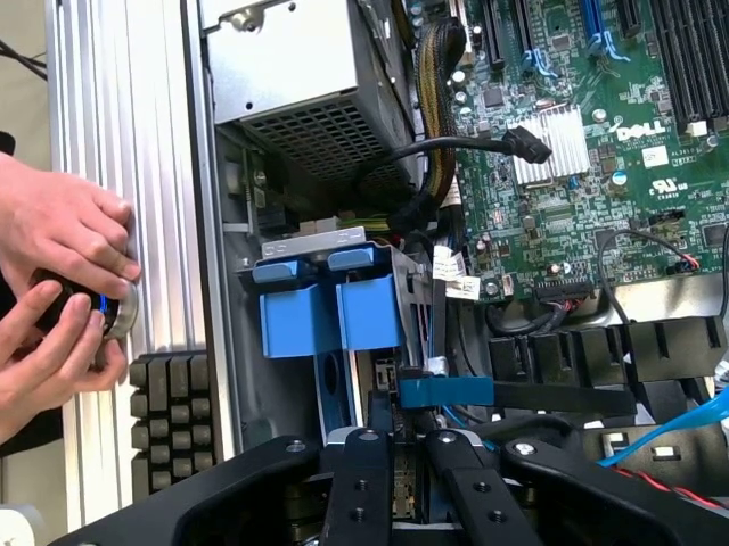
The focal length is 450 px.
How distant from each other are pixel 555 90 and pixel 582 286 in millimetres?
127

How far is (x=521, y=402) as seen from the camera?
0.133 meters

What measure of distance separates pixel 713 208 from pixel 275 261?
253 millimetres

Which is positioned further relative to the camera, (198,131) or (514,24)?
(514,24)

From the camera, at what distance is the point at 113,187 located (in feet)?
1.326

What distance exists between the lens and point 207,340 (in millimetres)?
170

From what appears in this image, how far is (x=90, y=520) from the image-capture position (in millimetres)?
380

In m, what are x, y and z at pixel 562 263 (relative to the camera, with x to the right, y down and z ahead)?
(0.123, -0.009, 0.277)

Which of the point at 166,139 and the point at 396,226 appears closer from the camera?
the point at 396,226

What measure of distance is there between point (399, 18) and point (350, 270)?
0.219 meters

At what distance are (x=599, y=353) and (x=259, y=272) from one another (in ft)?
0.508

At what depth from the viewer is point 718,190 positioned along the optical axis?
258 mm

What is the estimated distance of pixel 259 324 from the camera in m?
0.198

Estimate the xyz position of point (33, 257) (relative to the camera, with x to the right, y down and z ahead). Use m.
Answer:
(-0.254, -0.016, 0.340)

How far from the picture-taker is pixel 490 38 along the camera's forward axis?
0.292 meters

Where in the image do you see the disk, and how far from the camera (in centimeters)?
(445, 389), 12.6 centimeters

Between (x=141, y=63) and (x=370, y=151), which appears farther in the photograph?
(x=141, y=63)

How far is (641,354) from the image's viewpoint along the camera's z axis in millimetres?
198
